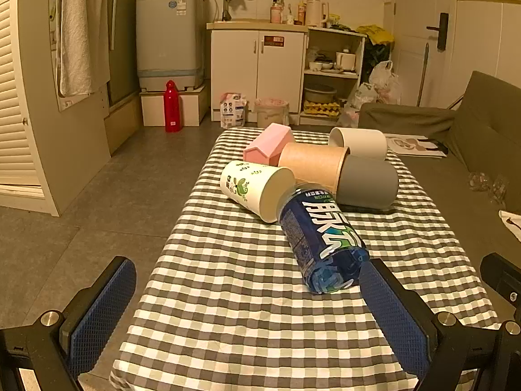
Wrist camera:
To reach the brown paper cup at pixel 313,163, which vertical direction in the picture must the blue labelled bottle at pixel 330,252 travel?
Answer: Up
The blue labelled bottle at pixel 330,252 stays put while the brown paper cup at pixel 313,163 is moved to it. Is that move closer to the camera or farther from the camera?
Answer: Closer
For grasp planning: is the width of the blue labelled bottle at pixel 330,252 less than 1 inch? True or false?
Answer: False
